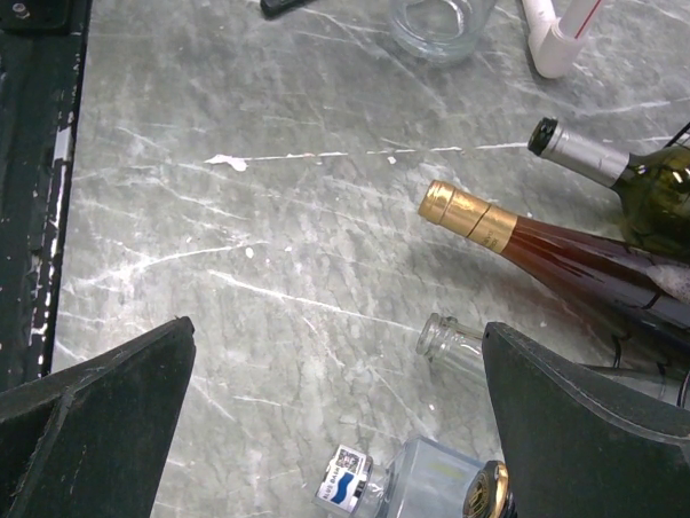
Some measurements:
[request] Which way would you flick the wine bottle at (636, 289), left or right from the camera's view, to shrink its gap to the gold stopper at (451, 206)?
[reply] Left.
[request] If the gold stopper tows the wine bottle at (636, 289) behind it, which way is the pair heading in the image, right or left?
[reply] Left.
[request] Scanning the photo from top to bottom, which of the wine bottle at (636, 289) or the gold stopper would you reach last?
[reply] The wine bottle.
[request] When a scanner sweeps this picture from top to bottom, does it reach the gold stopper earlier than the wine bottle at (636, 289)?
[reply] Yes.
